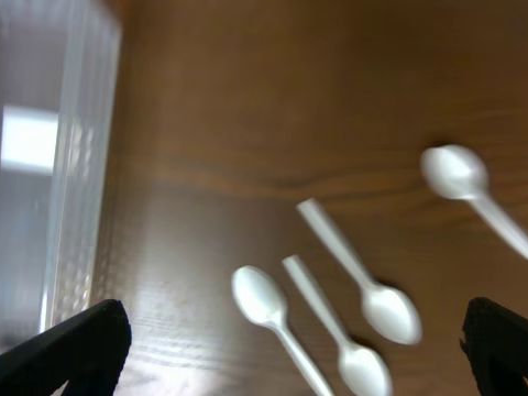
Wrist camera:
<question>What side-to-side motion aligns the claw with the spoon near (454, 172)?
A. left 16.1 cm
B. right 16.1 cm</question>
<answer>B</answer>
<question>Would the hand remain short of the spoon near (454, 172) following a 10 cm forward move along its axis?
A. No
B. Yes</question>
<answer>B</answer>
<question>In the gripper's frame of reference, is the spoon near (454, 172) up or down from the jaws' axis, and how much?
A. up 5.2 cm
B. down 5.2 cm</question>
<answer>B</answer>
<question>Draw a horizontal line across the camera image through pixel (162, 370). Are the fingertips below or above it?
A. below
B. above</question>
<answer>B</answer>
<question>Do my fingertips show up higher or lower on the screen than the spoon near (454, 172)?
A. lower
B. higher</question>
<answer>A</answer>
